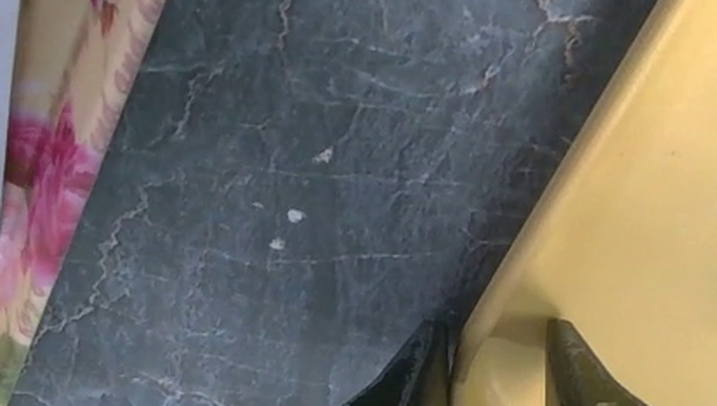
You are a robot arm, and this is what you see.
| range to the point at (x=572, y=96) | 12 cm |
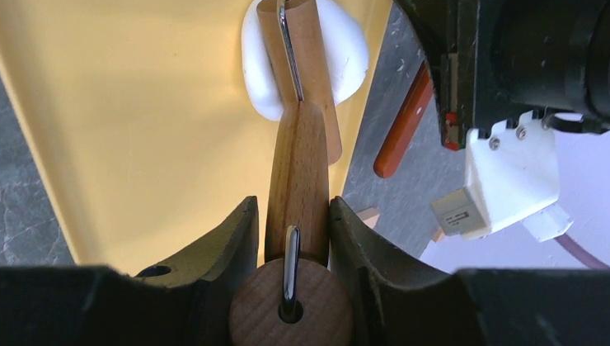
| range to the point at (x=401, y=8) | 22 cm |
